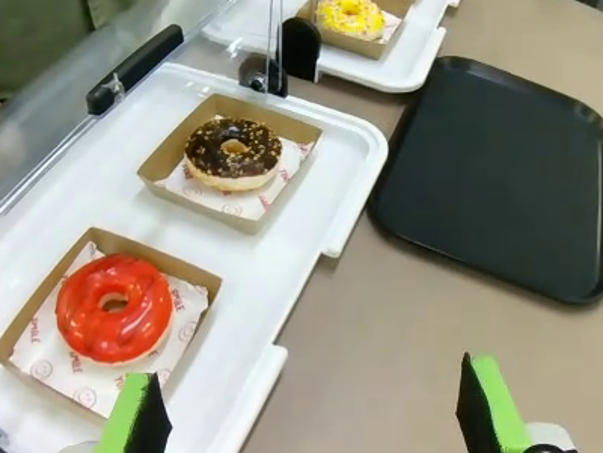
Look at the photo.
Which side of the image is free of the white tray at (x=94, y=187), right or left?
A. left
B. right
B
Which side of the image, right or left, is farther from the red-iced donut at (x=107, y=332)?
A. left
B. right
B
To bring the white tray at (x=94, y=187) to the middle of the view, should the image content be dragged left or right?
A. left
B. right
B
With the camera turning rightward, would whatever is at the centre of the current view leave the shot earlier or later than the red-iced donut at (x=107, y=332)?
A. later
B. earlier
A
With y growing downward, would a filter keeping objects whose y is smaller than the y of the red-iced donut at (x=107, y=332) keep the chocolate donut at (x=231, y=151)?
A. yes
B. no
A
